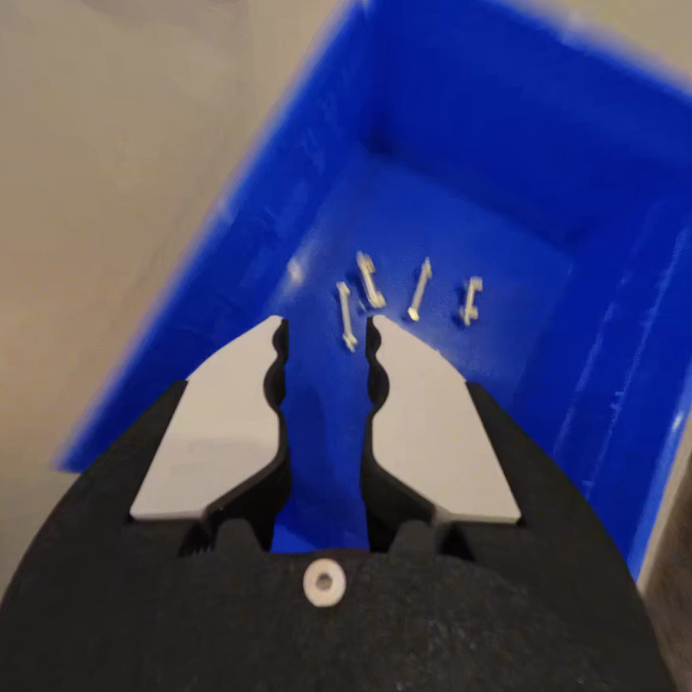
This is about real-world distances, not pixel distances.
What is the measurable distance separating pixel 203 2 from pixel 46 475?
0.372 metres

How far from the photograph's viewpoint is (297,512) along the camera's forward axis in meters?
0.221

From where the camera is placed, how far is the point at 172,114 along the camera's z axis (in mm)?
254

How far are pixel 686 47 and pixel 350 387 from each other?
0.407 metres

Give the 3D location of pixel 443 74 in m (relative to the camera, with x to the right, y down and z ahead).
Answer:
(0.057, -0.161, 0.206)

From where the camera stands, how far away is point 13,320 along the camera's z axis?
0.222 meters

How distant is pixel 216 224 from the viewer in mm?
140

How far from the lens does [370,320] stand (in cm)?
12.4

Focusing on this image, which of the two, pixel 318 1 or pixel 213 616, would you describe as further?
pixel 318 1

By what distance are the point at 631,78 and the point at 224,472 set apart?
24.7 cm

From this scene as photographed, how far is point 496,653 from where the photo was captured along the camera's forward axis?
0.044 m

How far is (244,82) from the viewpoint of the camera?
0.263m

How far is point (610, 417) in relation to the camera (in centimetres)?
17.3

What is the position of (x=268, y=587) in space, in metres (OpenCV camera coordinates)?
(-0.011, 0.034, 0.048)

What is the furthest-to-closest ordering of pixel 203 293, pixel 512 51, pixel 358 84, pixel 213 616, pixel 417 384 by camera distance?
pixel 358 84, pixel 512 51, pixel 203 293, pixel 417 384, pixel 213 616

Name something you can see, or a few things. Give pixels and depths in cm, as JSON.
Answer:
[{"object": "blue bin", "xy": [495, 136], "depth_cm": 22.5}, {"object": "short bolt", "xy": [470, 300], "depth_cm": 24.3}, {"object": "thicker bolt", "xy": [370, 280], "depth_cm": 23.5}, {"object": "slim long bolt", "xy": [419, 289], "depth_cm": 24.3}]

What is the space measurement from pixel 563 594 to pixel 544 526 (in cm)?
1.1

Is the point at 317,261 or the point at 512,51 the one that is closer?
the point at 512,51
